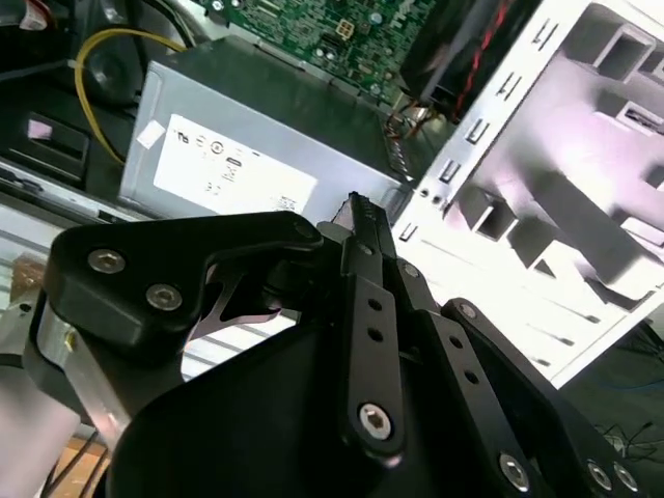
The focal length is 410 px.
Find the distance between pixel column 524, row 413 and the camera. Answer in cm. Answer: 9.5 cm
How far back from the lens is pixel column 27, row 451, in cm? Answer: 39.1 cm
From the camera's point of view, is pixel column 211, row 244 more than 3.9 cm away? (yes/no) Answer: yes
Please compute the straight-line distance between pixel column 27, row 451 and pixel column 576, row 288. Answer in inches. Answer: 22.8 in
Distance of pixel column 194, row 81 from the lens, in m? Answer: 0.192 m
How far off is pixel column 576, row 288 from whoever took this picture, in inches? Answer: 17.2 in
